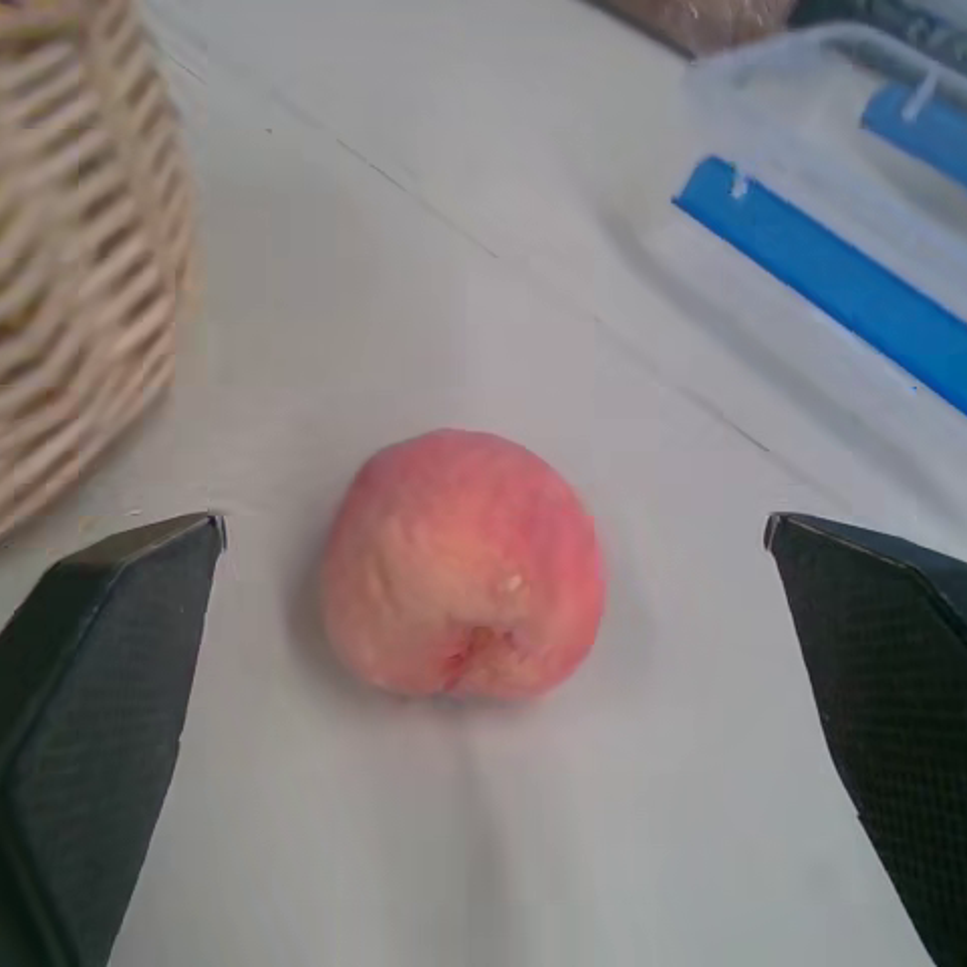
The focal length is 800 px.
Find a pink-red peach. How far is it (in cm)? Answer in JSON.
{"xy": [462, 569], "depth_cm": 16.2}
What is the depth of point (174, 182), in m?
0.18
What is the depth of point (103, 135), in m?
0.15
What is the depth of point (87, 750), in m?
0.06
